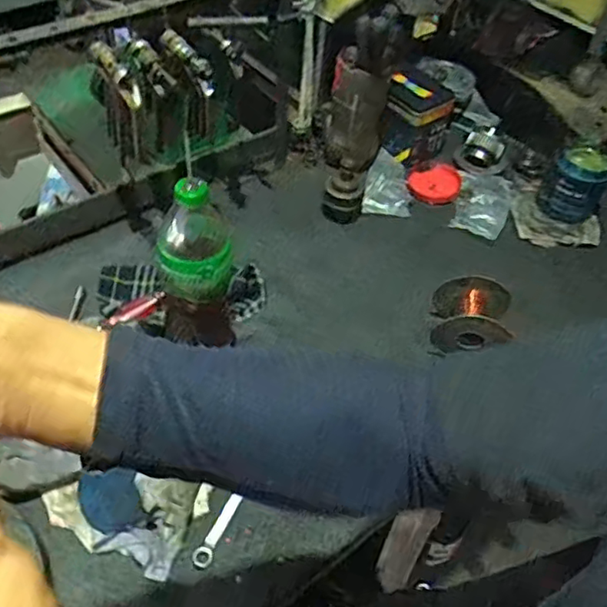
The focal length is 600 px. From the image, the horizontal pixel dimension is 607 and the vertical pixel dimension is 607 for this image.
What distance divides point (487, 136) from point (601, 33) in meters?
1.176

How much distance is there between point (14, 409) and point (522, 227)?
0.878m

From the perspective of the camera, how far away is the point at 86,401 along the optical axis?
280 mm

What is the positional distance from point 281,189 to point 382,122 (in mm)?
203

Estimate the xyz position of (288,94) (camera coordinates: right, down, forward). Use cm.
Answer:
(-3.0, -42.2, 121.9)

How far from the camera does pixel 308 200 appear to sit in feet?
3.363

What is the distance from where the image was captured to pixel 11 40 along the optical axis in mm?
654

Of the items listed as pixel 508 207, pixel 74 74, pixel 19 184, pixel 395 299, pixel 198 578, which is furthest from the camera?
pixel 19 184

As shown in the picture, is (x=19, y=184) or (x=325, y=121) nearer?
(x=325, y=121)

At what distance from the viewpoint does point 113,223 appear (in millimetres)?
951

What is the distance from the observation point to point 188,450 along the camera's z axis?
303 millimetres

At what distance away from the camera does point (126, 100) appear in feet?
2.288

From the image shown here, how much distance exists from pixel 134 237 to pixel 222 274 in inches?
14.17

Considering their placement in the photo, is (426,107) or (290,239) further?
(426,107)

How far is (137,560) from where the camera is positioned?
2.025ft

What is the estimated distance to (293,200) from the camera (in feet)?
3.316

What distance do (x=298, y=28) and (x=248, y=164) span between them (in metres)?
0.234

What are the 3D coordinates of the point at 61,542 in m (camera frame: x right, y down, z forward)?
(-0.245, 0.241, 0.608)

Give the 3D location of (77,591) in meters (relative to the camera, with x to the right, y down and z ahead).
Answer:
(-0.220, 0.280, 0.587)

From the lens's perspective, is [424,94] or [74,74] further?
[74,74]

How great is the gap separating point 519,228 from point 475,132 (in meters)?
0.206

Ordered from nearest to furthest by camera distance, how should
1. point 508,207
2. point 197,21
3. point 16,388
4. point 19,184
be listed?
point 16,388 → point 197,21 → point 508,207 → point 19,184

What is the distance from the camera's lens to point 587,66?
1093 millimetres
